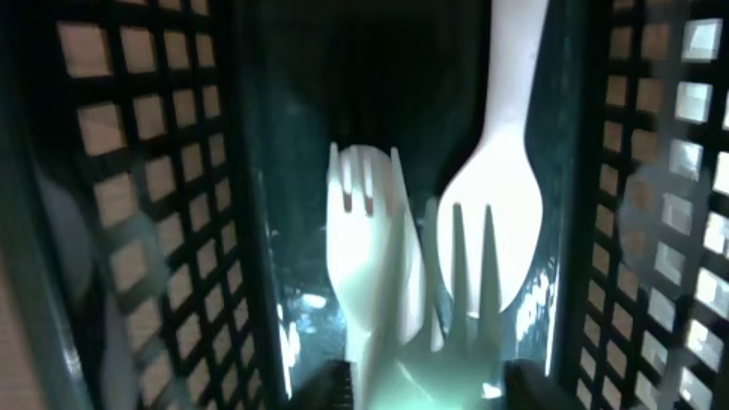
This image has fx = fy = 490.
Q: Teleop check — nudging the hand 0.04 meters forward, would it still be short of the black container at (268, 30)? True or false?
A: True
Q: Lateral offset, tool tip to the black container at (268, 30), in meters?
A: left: 0.042
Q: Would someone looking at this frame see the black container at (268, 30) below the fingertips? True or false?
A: False
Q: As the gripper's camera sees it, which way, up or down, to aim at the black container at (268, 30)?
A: up
